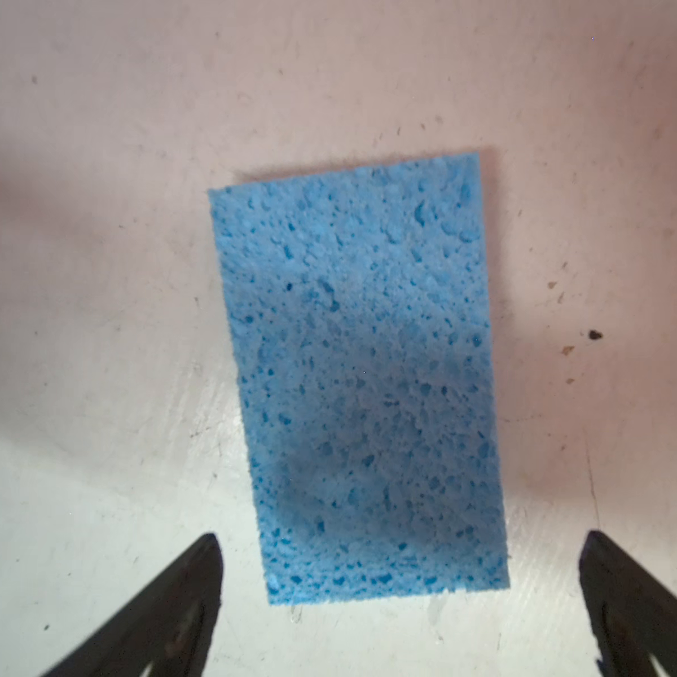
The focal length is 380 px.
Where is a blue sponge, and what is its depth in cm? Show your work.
Position in the image: (355, 276)
Edge pixels: (343, 171), (382, 595)
Span in the image = √((382 − 343)² + (595 − 171)²) = 426 px
Real span ≈ 12.3 cm
Distance from the camera = focal length × real span ÷ span in the image = 380 × 12.3 ÷ 426 = 11.0 cm
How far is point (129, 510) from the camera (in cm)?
13.5
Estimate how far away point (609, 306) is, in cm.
12.0
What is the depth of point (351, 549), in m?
0.122
